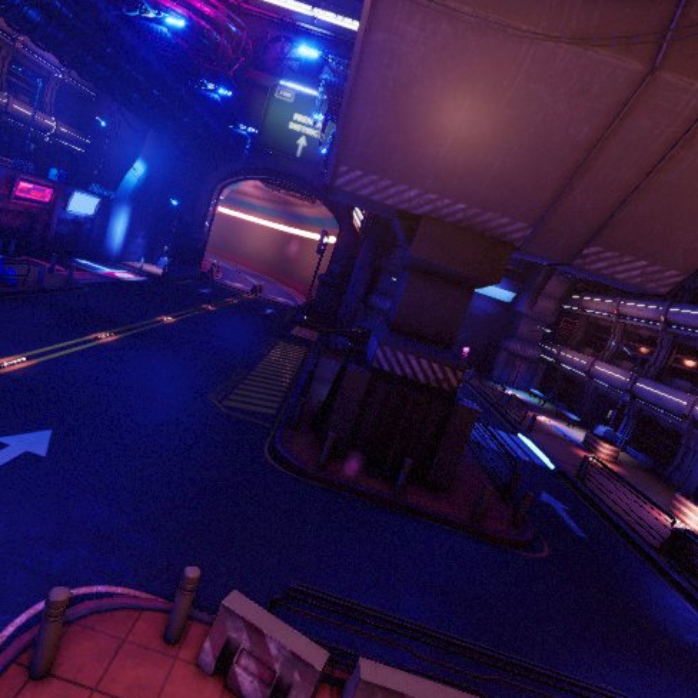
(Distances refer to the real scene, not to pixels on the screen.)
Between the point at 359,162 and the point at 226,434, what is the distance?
8.39m

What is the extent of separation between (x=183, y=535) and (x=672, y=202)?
13.1 m

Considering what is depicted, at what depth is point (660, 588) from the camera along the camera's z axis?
1328 centimetres

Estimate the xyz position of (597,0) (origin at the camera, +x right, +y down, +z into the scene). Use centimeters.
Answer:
(476, -674, 906)

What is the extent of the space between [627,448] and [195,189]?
3866 cm

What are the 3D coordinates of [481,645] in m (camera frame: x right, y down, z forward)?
(1.71, 3.89, 6.23)

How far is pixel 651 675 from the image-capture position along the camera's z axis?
942 centimetres

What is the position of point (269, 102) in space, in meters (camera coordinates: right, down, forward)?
(-6.90, -21.18, 38.42)

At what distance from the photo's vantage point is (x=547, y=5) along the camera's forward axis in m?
9.07

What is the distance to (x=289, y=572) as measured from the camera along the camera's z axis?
842 centimetres

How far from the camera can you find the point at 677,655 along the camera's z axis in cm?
1041

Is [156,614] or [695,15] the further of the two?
[695,15]

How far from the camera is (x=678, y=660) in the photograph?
1028 cm

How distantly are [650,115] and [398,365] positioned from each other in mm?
8196

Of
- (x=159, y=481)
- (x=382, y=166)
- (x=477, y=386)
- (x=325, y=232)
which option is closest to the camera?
(x=159, y=481)

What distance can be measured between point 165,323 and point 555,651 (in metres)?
20.2

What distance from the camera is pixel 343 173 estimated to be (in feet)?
41.1

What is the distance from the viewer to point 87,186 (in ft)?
104

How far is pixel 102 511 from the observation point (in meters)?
8.15

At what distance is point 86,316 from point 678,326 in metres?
31.4

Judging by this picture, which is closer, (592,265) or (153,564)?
(153,564)

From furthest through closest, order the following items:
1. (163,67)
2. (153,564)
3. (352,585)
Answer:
(163,67) → (352,585) → (153,564)
